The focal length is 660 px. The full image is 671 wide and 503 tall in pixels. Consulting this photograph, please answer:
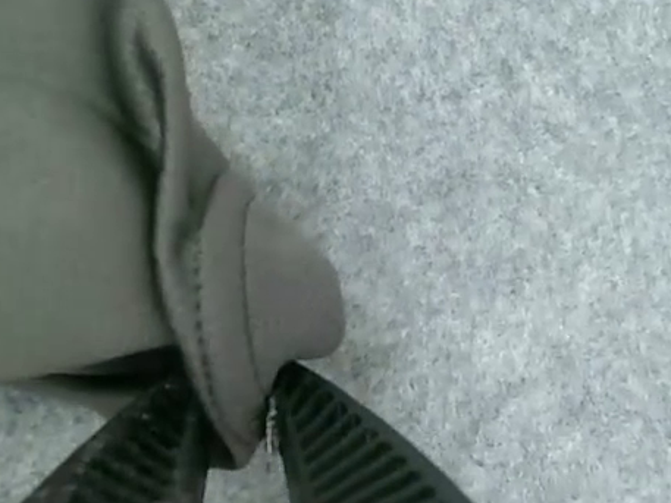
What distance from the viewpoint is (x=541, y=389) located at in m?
0.20

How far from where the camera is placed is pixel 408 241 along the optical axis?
0.611 ft

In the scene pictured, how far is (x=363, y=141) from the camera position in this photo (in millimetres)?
185

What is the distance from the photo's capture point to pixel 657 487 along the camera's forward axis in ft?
0.69

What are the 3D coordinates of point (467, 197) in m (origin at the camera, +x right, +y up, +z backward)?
(0.038, 0.016, -0.198)

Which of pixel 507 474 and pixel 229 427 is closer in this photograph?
pixel 229 427

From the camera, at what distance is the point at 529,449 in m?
0.19

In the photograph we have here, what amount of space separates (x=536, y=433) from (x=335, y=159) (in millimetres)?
97

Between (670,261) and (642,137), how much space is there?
0.141 ft

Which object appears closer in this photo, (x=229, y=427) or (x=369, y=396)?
(x=229, y=427)

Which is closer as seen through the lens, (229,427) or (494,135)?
(229,427)

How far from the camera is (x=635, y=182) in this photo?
230 mm

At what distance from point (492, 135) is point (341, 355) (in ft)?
0.28

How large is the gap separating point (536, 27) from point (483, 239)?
76mm

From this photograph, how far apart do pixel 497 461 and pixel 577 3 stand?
0.499ft

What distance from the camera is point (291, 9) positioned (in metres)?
0.18

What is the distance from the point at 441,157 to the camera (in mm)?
197

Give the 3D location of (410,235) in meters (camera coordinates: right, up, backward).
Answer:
(0.021, 0.004, -0.187)

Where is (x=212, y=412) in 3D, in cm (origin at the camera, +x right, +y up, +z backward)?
(-2.2, -3.0, -12.0)

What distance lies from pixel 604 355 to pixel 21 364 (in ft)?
0.55

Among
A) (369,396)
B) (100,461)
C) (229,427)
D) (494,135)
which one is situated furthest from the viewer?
(494,135)

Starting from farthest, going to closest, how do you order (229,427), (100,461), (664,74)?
(664,74), (229,427), (100,461)

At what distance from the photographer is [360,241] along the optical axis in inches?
7.05
